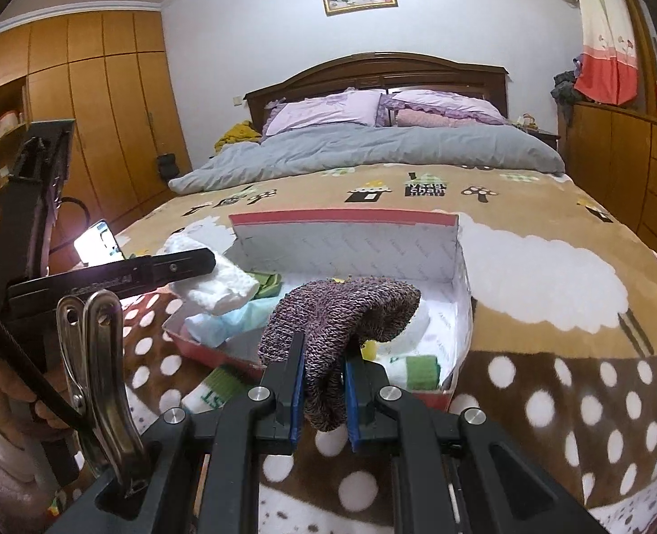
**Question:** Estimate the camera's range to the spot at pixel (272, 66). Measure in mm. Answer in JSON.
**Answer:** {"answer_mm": 1851}

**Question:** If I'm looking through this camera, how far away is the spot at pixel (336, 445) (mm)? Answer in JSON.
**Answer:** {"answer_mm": 177}

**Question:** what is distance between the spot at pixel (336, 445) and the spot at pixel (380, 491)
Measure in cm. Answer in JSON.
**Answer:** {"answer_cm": 5.1}

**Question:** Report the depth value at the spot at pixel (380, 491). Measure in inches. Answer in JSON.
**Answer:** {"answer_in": 5.4}

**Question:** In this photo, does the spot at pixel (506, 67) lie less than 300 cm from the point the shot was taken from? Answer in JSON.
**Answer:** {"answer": true}

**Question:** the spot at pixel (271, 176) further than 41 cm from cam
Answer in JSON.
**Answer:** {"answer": true}

